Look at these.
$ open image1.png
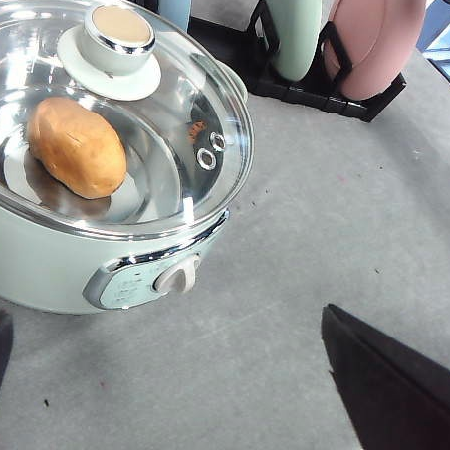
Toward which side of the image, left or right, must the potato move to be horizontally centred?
Right
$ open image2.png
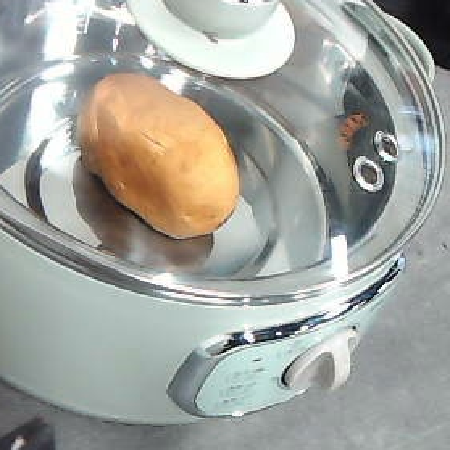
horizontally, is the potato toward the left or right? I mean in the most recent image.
Left
